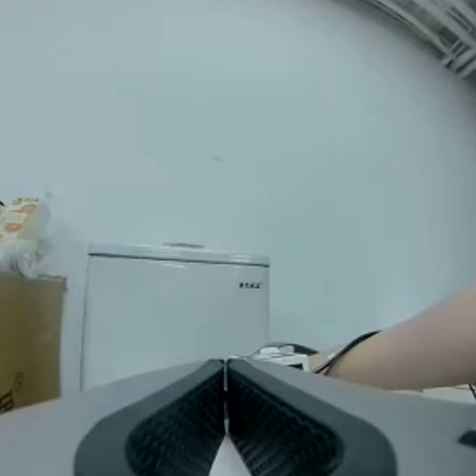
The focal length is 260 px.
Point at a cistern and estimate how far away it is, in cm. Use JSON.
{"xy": [176, 310], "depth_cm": 45.9}
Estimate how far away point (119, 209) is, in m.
0.69
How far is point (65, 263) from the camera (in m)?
0.62
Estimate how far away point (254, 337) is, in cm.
48.8
